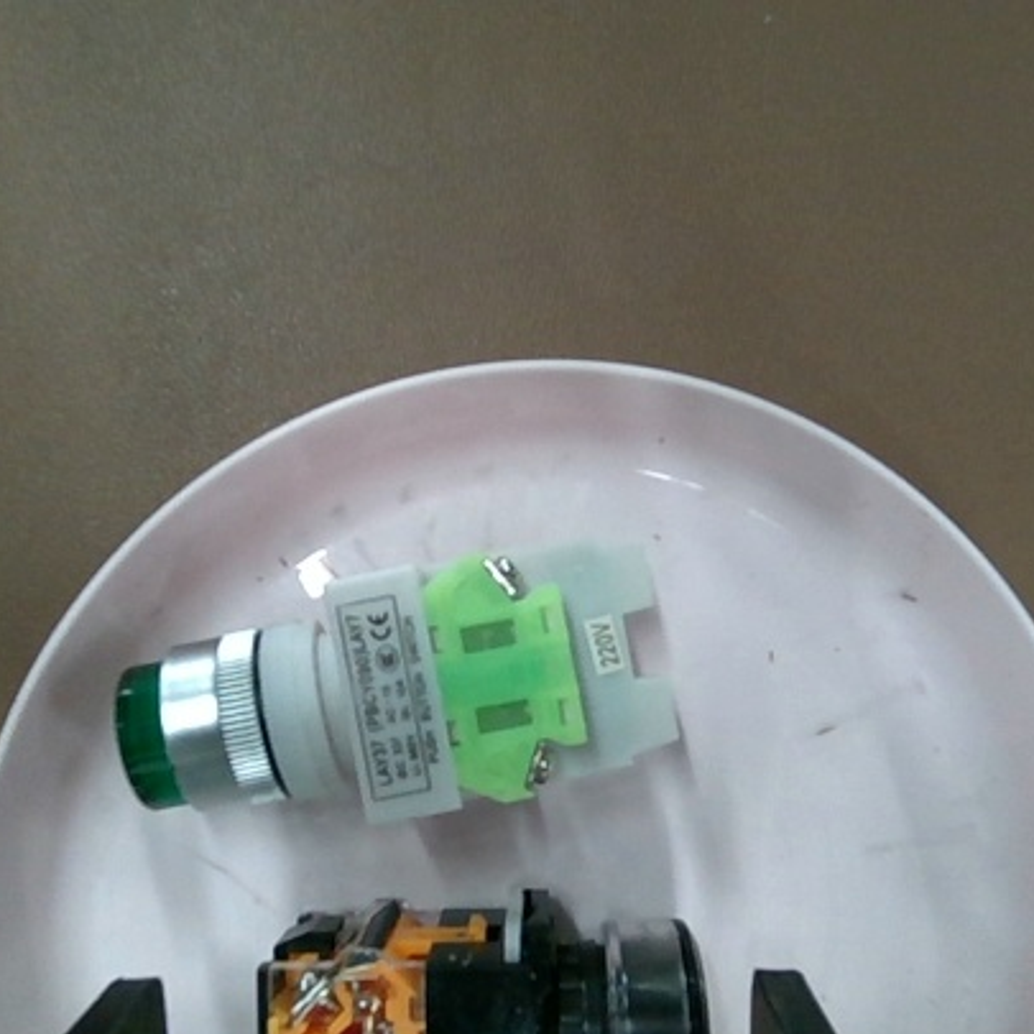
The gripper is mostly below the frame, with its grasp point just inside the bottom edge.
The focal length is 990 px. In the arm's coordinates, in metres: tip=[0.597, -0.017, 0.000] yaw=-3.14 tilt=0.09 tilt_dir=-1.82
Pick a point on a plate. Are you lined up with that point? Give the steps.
Plate: pixel (879, 818)
Where the gripper would land: (464, 998)
Gap right in the image ≈ 0.073 m
Gap up in the image ≈ 0.027 m
Image right, in the arm's axes = (cos(yaw), sin(yaw)) = (cos(-3.14), sin(-3.14)) = (-1.000, -0.002)
Image up, in the arm's axes = (-sin(yaw), cos(yaw)) = (0.002, -1.000)
Move = gap right × image right + gap up × image up = 0.073 × (-1.000, -0.002) + 0.027 × (0.002, -1.000) = (-0.073, -0.027) m
New position = tip + move = (0.597, -0.017) + (-0.073, -0.027) = (0.524, -0.044) m
Distance to move = √((-0.073)² + (-0.027)²) = 0.078 m
Lined up (within 0.02 m)? 0.078 ≥ 0.02, so no
